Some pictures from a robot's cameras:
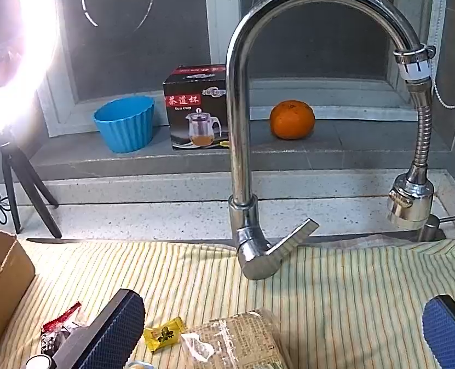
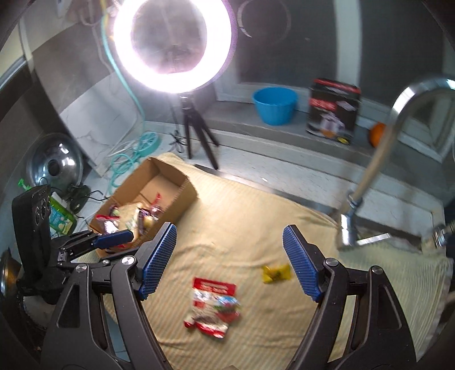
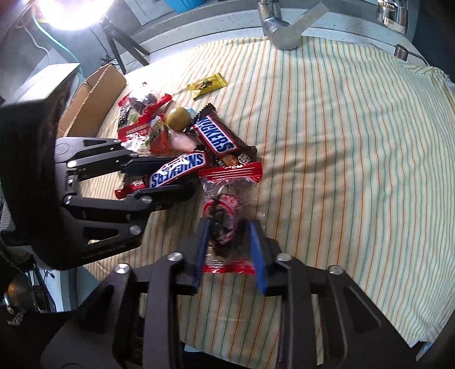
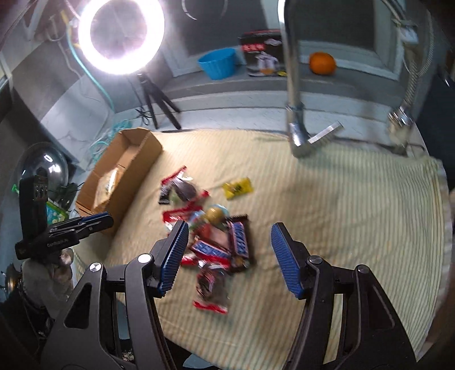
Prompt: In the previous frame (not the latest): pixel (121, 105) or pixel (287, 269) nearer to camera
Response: pixel (287, 269)

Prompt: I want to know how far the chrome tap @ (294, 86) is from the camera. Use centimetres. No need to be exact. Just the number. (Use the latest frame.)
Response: 23

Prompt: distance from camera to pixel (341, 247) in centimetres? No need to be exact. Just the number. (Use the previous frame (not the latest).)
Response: 11

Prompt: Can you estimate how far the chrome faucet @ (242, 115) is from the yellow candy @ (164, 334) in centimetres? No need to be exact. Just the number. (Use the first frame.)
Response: 24

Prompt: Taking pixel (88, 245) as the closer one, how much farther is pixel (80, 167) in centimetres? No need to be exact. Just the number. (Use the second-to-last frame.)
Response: 3

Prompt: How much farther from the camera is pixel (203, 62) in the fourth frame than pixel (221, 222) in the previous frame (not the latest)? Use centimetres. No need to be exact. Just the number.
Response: 27

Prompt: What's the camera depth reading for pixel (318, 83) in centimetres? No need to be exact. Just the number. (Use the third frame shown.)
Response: 16

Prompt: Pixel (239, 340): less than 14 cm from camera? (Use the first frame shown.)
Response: no

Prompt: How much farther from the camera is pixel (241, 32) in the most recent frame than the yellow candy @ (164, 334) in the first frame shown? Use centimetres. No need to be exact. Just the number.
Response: 6

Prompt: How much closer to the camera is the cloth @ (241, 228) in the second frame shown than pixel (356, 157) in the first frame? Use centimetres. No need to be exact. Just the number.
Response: 20

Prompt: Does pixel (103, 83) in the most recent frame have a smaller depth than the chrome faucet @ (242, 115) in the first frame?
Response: no

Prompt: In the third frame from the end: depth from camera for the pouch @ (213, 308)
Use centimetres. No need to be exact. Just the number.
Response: 23

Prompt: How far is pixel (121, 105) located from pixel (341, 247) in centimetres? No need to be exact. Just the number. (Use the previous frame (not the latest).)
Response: 32

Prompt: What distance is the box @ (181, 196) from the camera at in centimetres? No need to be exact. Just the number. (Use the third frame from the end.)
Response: 33

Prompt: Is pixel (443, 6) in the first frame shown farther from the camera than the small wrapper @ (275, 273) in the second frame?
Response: yes

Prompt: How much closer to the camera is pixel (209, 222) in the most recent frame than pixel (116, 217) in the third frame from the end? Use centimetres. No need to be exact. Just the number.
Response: 6

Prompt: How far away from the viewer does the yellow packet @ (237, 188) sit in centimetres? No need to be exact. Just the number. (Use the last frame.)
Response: 29

